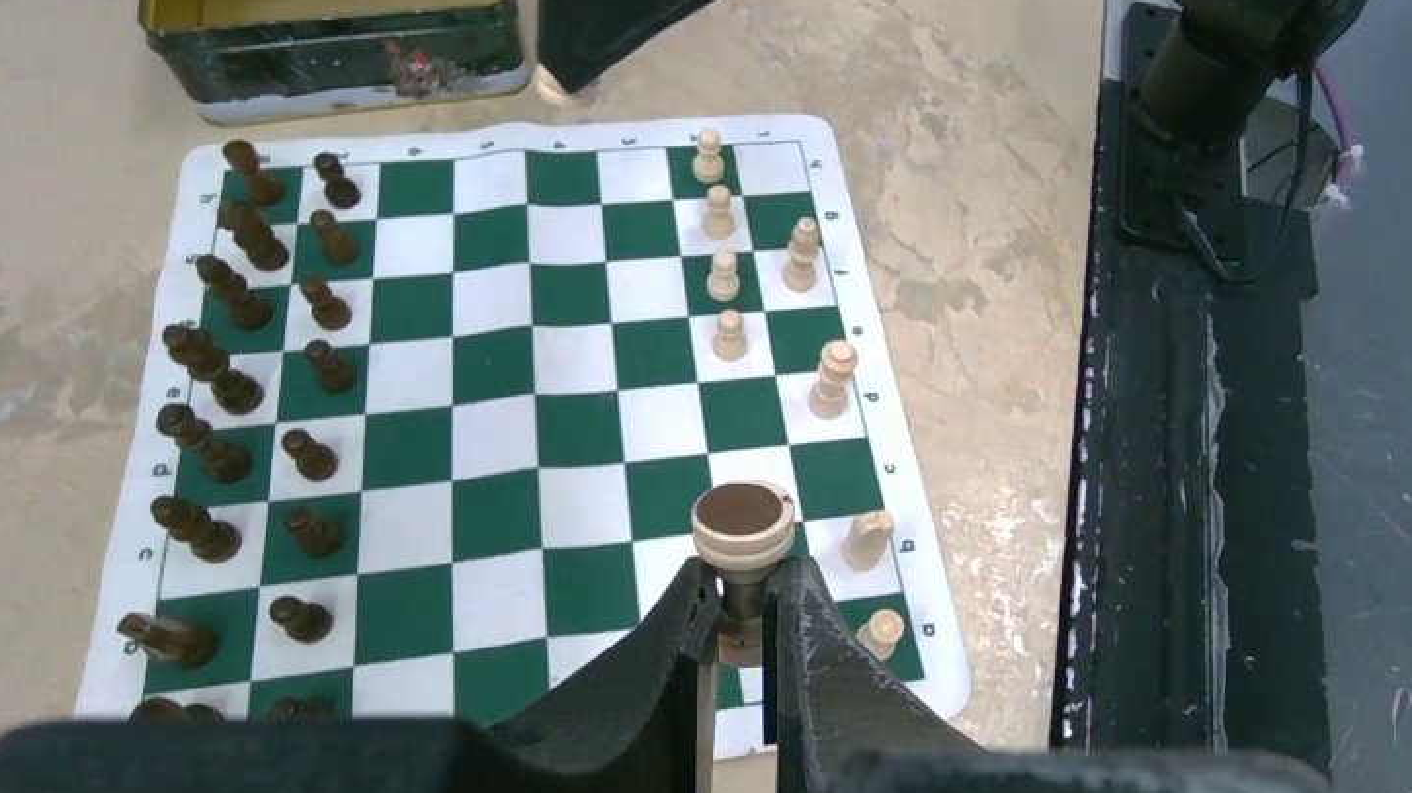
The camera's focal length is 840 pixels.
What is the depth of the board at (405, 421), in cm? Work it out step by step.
True size ≈ 33.4 cm
Edges: (137, 425), (903, 415)
Size in pixels = √((903 − 137)² + (425 − 415)²) = 766 px
Depth = focal length × true size ÷ size in pixels = 840 × 33.4 ÷ 766 = 36.6 cm
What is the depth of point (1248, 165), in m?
0.49
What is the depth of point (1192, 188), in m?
0.47
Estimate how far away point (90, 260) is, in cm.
38.8
